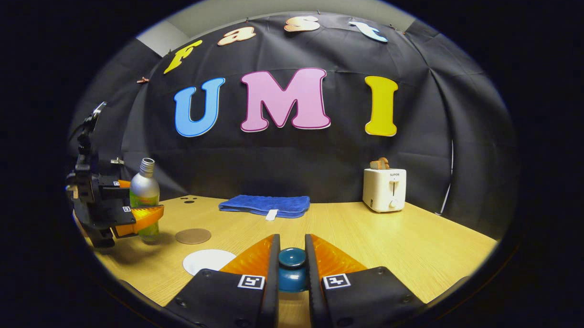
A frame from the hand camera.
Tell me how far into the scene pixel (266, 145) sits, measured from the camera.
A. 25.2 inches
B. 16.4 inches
A
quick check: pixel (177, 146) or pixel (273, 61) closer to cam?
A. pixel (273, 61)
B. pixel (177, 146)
A
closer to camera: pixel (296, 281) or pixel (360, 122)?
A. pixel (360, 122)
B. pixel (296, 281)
B
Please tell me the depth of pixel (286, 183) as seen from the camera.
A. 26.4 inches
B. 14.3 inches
A
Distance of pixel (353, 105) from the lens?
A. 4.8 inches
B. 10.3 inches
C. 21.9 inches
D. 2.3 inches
C
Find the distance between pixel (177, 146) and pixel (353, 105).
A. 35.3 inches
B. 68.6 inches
A
